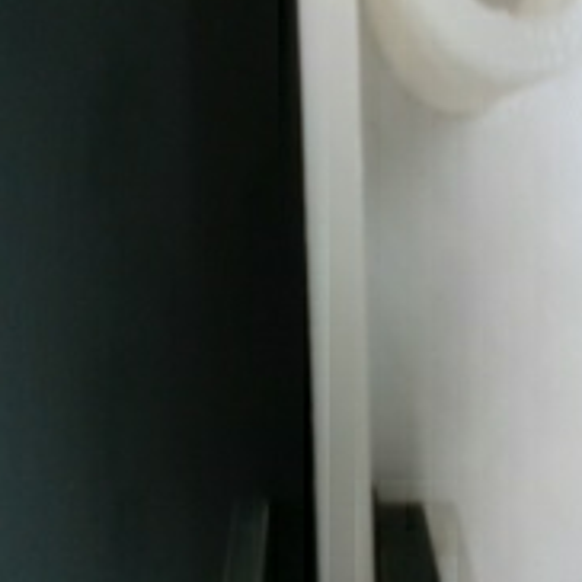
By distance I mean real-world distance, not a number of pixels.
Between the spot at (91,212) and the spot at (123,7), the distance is 22 mm.
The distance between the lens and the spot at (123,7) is 90 mm.
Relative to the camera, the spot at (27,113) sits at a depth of 93 mm.
